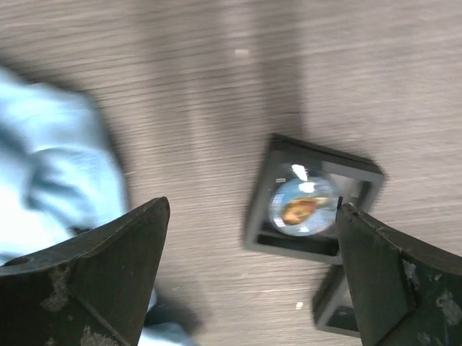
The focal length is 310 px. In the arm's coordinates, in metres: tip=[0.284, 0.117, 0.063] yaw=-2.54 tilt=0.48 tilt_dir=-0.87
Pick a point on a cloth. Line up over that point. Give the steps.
Cloth: pixel (37, 187)
Going straight down, the gripper lands at: (255, 168)
Gap right in the picture: about -0.129 m
Gap up in the picture: about -0.007 m
Picture right, in the arm's axes = (cos(yaw), sin(yaw)) = (cos(-2.54), sin(-2.54)) = (-0.824, -0.566)
Picture up, in the arm's axes = (-sin(yaw), cos(yaw)) = (0.566, -0.824)
Move = gap right * picture right + gap up * picture up = -0.129 * (-0.824, -0.566) + (-0.007) * (0.566, -0.824) = (0.102, 0.079) m
Target = tip + move = (0.284, 0.117) + (0.102, 0.079) = (0.386, 0.196) m
Length of the move = sqrt(0.102^2 + 0.079^2) = 0.129 m
Already lined up (within 0.02 m)? 0.129 >= 0.02, so no
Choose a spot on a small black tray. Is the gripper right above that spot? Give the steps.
Small black tray: pixel (349, 171)
Going straight down, the gripper lands at: (255, 168)
Gap right in the picture: about 0.055 m
Gap up in the picture: about 0.005 m
Picture right, in the arm's axes = (cos(yaw), sin(yaw)) = (cos(-2.54), sin(-2.54)) = (-0.824, -0.566)
Picture up, in the arm's axes = (-sin(yaw), cos(yaw)) = (0.566, -0.824)
Move = gap right * picture right + gap up * picture up = 0.055 * (-0.824, -0.566) + 0.005 * (0.566, -0.824) = (-0.042, -0.035) m
Target = tip + move = (0.284, 0.117) + (-0.042, -0.035) = (0.242, 0.082) m
Length of the move = sqrt((-0.042)^2 + (-0.035)^2) = 0.055 m
Lined up (within 0.02 m)? 0.055 >= 0.02, so no
